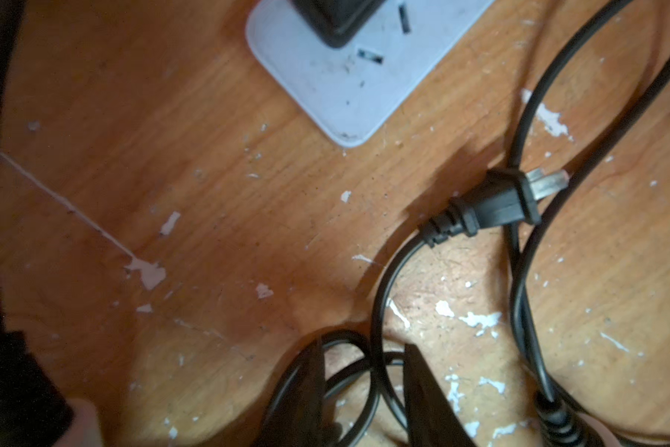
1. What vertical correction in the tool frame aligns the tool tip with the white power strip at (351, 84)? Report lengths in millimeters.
87 up
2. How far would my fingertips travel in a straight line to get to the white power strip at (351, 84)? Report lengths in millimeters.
97
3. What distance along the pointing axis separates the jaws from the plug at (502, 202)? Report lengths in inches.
1.0
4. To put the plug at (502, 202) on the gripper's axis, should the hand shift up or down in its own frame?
up
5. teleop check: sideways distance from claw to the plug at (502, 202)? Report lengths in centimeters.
5.3 to the right
